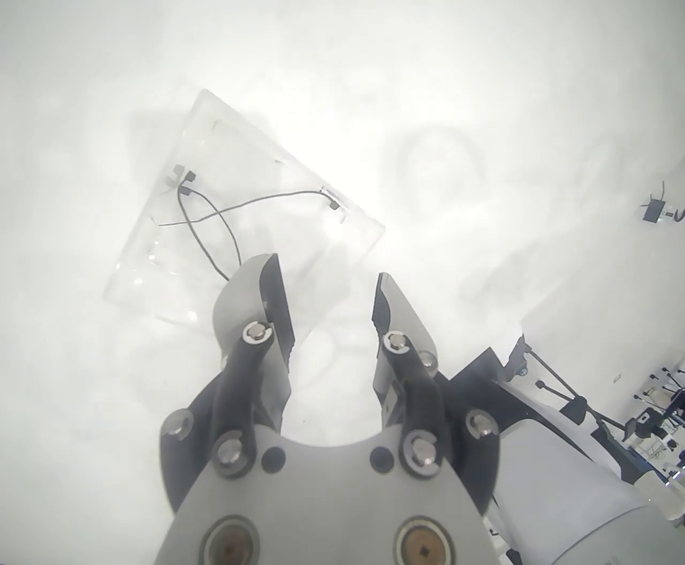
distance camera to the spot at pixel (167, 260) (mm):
147
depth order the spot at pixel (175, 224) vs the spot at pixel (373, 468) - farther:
spot at pixel (175, 224)
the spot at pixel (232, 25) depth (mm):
111
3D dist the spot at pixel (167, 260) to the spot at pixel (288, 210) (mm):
77
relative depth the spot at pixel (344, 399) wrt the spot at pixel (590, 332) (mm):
-1640
